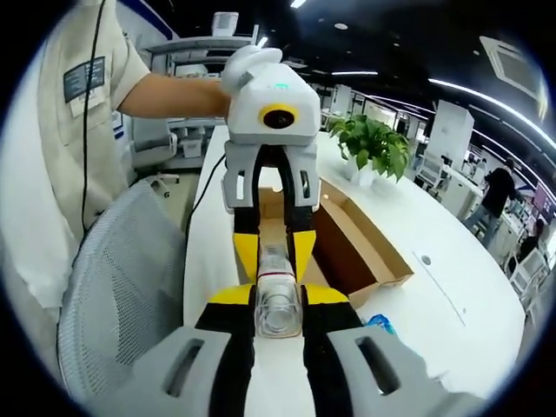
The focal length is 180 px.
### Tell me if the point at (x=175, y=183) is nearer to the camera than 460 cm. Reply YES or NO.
YES

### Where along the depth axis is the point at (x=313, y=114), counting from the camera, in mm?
119

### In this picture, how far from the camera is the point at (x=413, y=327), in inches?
8.8

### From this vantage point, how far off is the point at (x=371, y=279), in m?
0.239

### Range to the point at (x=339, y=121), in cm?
67.8

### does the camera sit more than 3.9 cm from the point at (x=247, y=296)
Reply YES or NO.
YES

